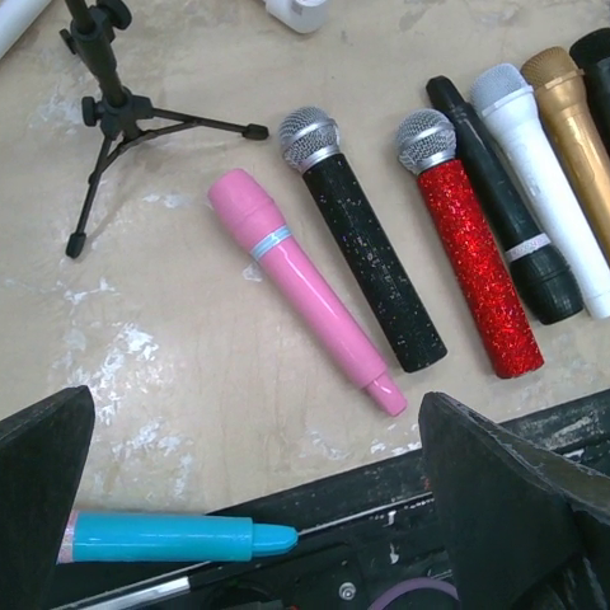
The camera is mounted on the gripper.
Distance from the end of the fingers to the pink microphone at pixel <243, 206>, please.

0.301 m.

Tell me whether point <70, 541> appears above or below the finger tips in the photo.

Below.

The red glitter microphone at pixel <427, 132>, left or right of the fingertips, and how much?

0.125 m to the right.

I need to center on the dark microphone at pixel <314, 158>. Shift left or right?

Right.

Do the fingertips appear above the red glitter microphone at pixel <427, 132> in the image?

No.

